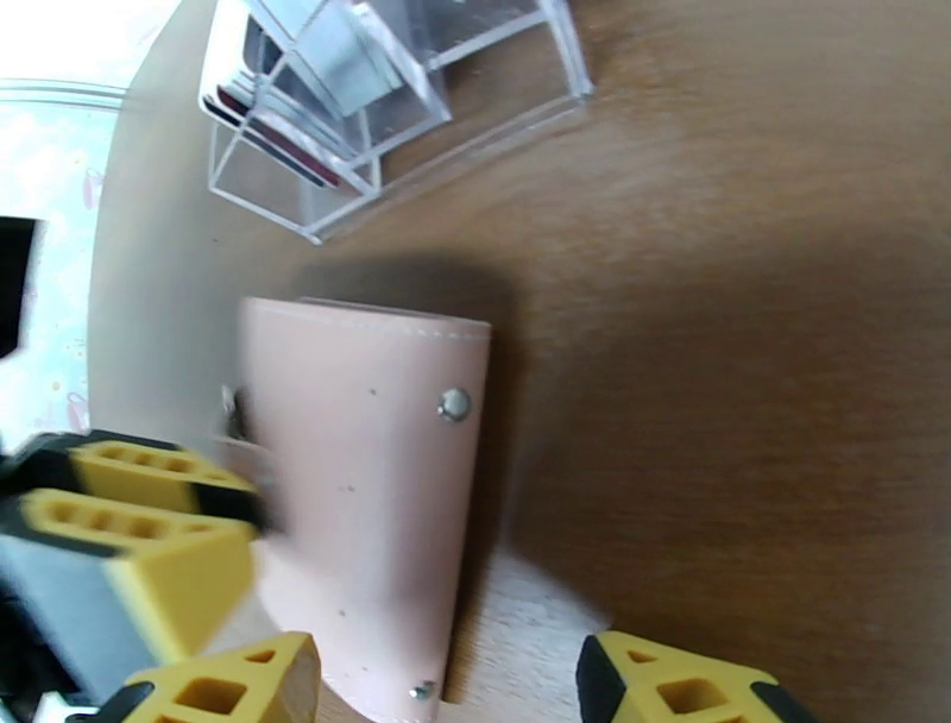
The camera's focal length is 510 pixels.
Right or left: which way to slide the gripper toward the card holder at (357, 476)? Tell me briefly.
Looks like left.
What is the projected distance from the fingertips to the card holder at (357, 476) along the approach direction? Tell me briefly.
Looks like 0.029 metres.
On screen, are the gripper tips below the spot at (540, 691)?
No.
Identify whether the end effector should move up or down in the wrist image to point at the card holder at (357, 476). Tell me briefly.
Up, in the image.
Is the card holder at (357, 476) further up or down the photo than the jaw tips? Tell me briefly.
The card holder at (357, 476) is further up in the photo.
